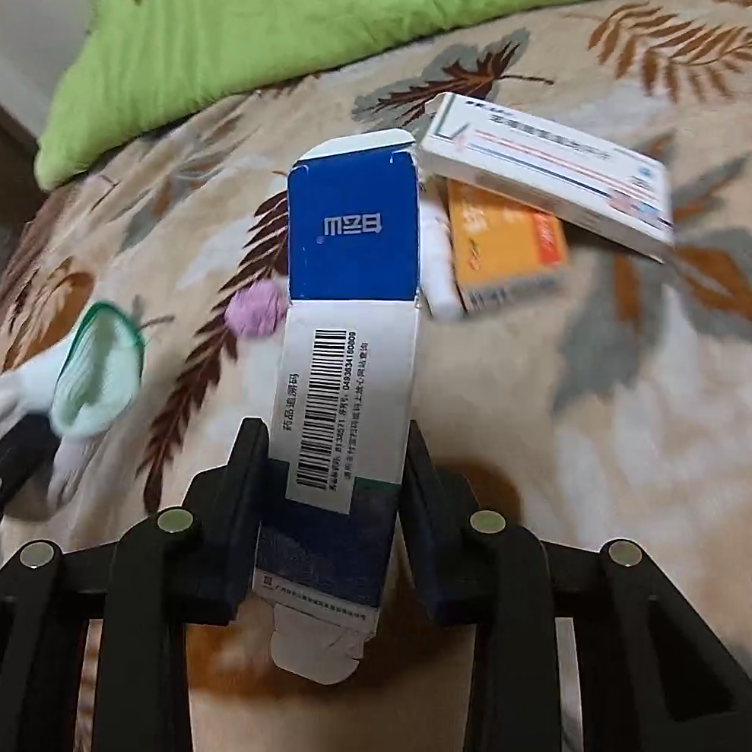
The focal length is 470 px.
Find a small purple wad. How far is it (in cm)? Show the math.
Pixel: (253, 309)
Edges: (255, 282), (258, 338)
Apparent size = sqrt((258 - 255)^2 + (338 - 282)^2) = 56 px
True size ≈ 3.0 cm
Depth = focal length * true size / apparent size = 470 * 3.0 / 56 = 25.2 cm
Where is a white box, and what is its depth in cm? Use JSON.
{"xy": [547, 173], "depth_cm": 16.9}
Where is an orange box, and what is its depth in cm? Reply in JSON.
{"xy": [509, 249], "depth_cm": 17.5}
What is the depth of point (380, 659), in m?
0.13
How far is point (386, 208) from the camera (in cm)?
10.0
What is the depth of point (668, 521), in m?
0.11
